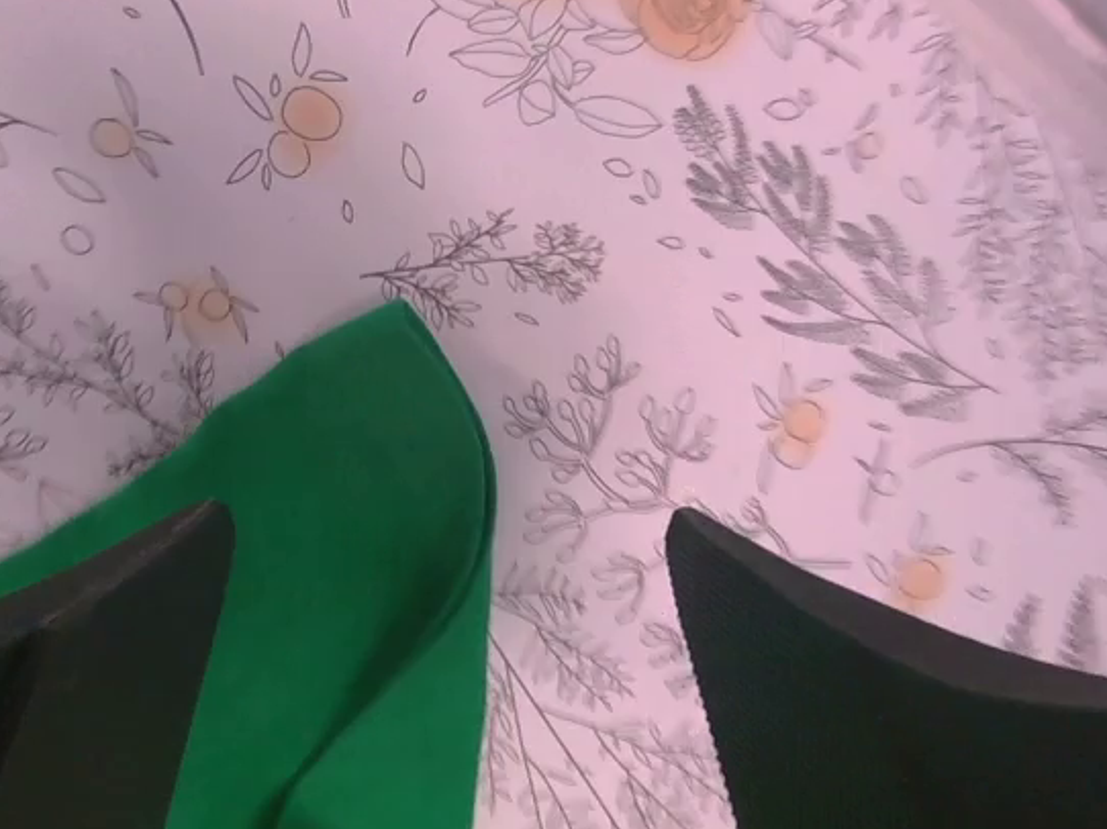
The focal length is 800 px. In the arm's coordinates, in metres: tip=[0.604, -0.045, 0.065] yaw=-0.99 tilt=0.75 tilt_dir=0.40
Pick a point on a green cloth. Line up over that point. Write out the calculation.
Green cloth: at (331, 756)
Going straight down, the gripper lands at: (416, 478)
Offset right in the picture ≈ -0.021 m
Offset up in the picture ≈ -0.070 m
Picture right, in the arm's axes = (cos(yaw), sin(yaw)) = (cos(-0.99), sin(-0.99)) = (0.549, -0.836)
Picture up, in the arm's axes = (-sin(yaw), cos(yaw)) = (0.836, 0.549)
Move = offset right · picture right + offset up · picture up = -0.021 · (0.549, -0.836) + (-0.070) · (0.836, 0.549) = (-0.070, -0.021) m
New position = tip + move = (0.604, -0.045) + (-0.070, -0.021) = (0.534, -0.066) m
Distance to move = √((-0.070)² + (-0.021)²) = 0.073 m
Lined up before the move (within 0.02 m)? 0.073 ≥ 0.02, so no
